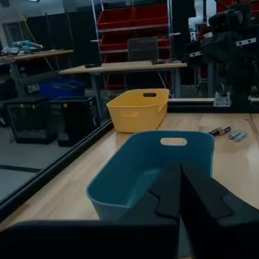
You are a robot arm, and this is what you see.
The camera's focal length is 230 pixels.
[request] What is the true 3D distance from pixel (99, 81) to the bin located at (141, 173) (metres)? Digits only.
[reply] 3.33
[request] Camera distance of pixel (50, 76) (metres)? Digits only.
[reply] 3.68
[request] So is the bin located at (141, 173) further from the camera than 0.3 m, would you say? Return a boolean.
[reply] True
